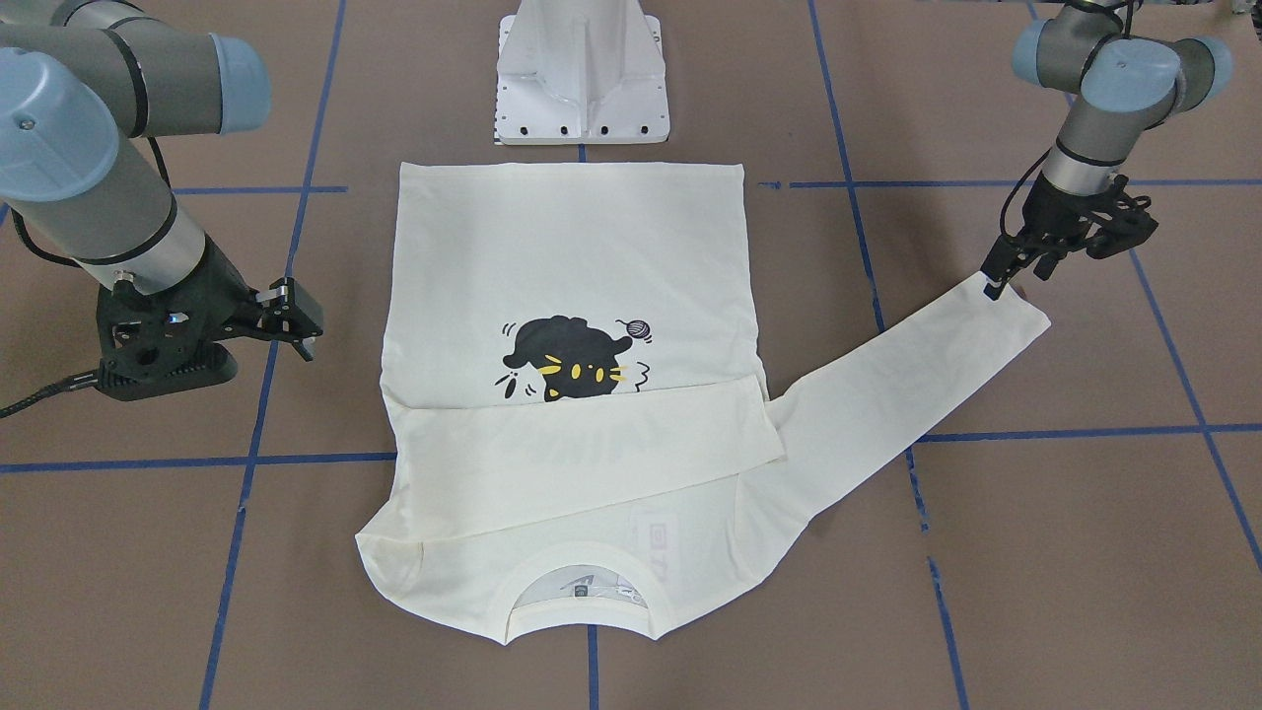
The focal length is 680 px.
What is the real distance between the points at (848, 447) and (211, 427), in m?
0.779
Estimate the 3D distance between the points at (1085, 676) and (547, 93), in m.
1.033
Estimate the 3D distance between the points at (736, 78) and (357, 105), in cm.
59.9
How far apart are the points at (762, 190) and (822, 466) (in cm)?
42.2
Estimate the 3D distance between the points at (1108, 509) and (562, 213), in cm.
80.1
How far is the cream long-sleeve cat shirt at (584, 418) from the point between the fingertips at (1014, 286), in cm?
61.5
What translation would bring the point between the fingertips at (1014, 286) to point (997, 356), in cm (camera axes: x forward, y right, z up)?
-1.9, -3.3, -9.6
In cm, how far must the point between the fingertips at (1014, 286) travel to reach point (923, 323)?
13.8
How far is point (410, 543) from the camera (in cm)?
76.8
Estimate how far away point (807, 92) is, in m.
1.108
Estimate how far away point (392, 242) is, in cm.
94.2
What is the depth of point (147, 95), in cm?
48.6
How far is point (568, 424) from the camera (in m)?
0.839
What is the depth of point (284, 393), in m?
0.846
